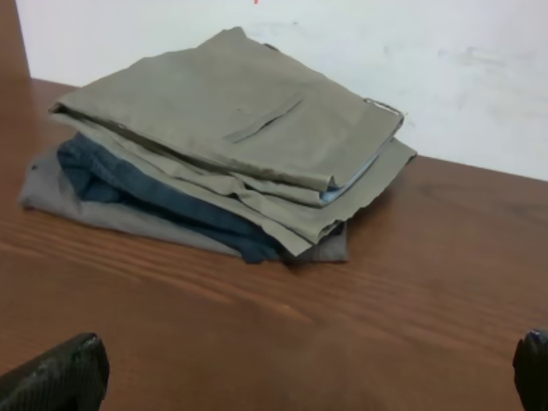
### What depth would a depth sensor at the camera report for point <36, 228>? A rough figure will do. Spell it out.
Three hundred ninety-two millimetres.

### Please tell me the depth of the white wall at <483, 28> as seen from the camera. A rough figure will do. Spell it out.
Four hundred eighty-seven millimetres.

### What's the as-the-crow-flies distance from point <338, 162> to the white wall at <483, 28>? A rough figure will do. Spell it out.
Two hundred sixty-eight millimetres.

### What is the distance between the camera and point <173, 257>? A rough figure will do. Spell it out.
Three hundred seventy-four millimetres.

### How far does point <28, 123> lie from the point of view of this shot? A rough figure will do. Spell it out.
Five hundred sixty-five millimetres.

